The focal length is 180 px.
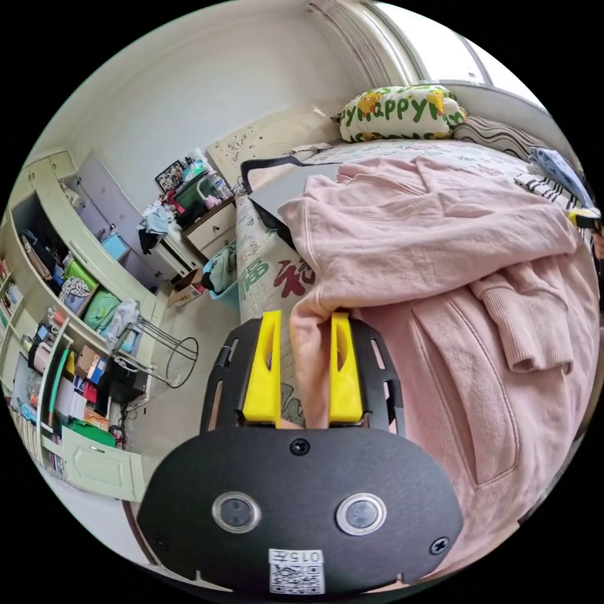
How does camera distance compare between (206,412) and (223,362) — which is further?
(223,362)

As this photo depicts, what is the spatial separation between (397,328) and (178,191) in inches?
78.79

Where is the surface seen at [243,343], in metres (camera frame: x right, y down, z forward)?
(-0.033, 0.020, 0.092)

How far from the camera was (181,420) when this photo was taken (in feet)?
2.756

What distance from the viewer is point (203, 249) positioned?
1452mm

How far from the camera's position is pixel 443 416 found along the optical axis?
8.6 centimetres

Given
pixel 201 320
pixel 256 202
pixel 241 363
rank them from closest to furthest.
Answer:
pixel 241 363 < pixel 256 202 < pixel 201 320

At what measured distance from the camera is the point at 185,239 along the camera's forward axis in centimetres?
141.6

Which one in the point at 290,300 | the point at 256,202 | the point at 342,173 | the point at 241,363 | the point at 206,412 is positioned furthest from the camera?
the point at 256,202

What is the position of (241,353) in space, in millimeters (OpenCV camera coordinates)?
(-32, 24, 86)

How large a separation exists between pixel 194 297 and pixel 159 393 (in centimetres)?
93.8

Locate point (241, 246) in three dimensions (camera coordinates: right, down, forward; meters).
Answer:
(-0.202, -0.194, 0.526)

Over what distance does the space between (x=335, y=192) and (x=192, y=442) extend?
46.2 centimetres

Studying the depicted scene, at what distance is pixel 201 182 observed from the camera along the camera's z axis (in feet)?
3.933

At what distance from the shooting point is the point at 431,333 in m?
0.113

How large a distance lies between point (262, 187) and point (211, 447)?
4.520ft

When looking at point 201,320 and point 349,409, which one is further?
point 201,320

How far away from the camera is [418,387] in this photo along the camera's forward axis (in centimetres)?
10.8

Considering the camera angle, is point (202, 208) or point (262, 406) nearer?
point (262, 406)

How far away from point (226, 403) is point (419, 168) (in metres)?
0.567

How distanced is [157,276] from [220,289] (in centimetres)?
196.9

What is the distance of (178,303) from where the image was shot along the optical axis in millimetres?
1542

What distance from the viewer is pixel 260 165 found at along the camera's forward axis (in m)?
1.094
